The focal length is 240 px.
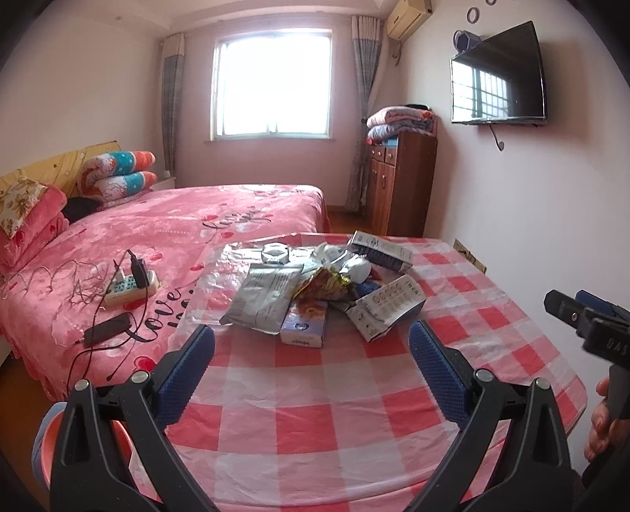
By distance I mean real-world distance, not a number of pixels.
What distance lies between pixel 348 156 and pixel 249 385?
104.51 inches

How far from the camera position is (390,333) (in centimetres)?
31.9

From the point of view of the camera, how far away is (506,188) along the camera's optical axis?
78.0 centimetres

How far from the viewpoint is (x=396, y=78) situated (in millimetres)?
2017

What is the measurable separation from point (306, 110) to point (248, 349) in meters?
2.737

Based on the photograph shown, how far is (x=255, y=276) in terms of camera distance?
1.229ft

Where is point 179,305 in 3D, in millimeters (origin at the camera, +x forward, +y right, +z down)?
(496, -307, 111)

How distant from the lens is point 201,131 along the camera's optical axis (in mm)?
2416

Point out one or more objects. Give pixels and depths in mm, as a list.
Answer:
- white torn carton [388,307]: 320 mm
- grey foil bag [261,297]: 337 mm
- power strip [130,285]: 514 mm
- bed [189,221]: 985 mm
- table [315,397]: 230 mm
- crinkled gold-red wrapper [324,282]: 334 mm

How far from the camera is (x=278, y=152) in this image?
8.314 feet

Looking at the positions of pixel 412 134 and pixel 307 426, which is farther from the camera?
pixel 412 134

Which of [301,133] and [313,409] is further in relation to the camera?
[301,133]

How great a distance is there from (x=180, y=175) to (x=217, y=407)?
3114 millimetres

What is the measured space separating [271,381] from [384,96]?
280.4 centimetres

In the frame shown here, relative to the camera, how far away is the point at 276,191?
160.7 centimetres

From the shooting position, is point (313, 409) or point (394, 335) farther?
point (394, 335)

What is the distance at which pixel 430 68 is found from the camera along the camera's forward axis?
4.278 feet

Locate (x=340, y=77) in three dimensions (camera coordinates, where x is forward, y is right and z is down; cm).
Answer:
(210.3, 31.7, -196.9)
